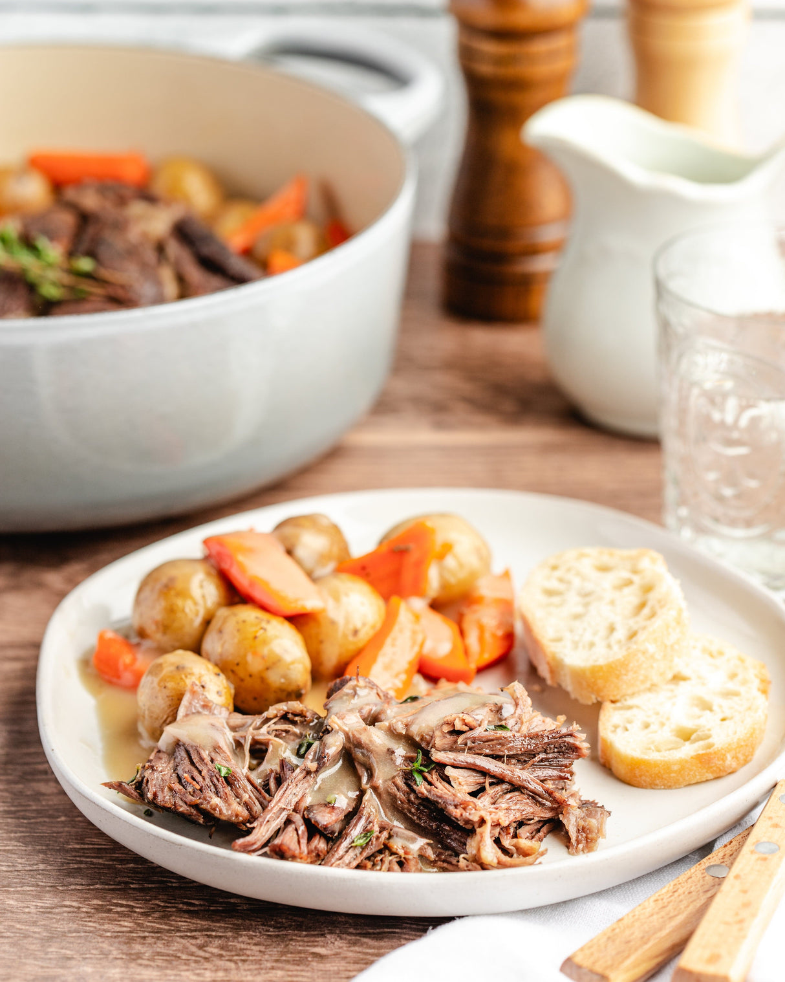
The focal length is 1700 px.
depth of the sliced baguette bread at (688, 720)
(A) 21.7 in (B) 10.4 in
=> A
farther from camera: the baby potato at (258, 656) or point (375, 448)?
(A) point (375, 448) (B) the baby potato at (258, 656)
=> A
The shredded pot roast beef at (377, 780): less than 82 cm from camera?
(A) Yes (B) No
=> A
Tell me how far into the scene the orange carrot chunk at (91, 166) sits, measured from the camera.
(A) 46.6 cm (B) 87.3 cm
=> B
